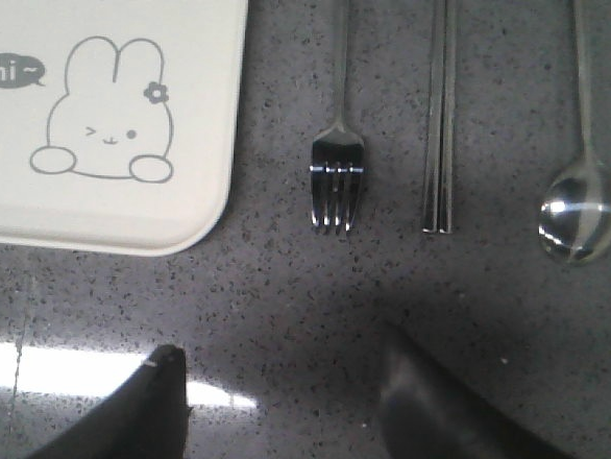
Prompt: How far does the TCP still need to travel forward to reach the level of the oval-bowled silver spoon?
(a) 94mm
(b) 134mm
(c) 66mm
Response: (b)

Prompt: How far does the TCP still need to travel forward to reach the level of the fork at pixel [336, 169]?
(a) 98mm
(b) 137mm
Response: (b)

Prompt: With a tolerance of 10mm, is the gripper pointed at the fork at pixel [336, 169]?
(a) No
(b) Yes
Response: (a)

Prompt: To center the gripper on the oval-bowled silver spoon, go left or right?
(a) left
(b) right
Response: (b)

